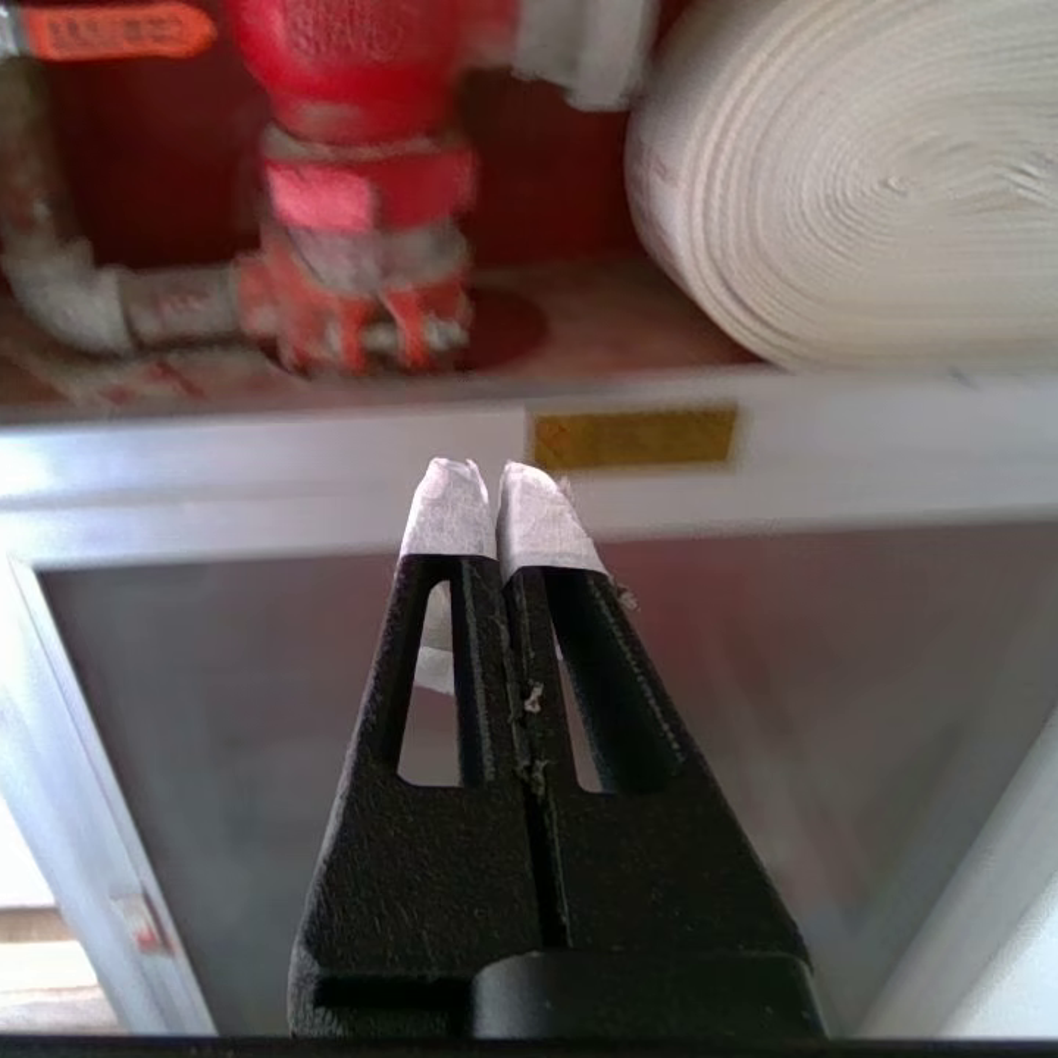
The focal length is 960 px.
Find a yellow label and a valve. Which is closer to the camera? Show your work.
Yellow label: pixel (632, 437), depth ≈ 41.5 cm
Valve: pixel (362, 59), depth ≈ 35.4 cm
Compare the depths: 35.4 < 41.5
Closer to the camera: valve
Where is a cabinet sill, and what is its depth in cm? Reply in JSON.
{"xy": [200, 456], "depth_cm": 41.7}
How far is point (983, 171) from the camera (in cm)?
38.5
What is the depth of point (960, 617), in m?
0.50
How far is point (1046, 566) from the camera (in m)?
0.47
